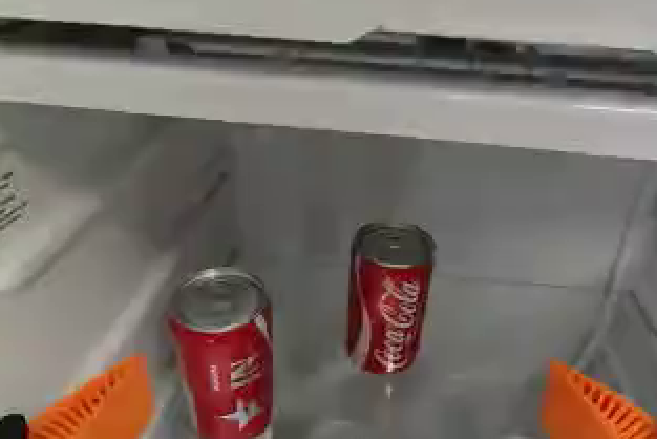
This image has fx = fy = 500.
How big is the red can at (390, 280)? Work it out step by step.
True size ≈ 11.1 cm
Edge pixels: (384, 373), (394, 224)
Apparent size = √((394 − 384)² + (373 − 224)²) = 149 px
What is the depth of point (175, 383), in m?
0.359
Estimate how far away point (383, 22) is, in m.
0.130
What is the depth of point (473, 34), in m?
0.130
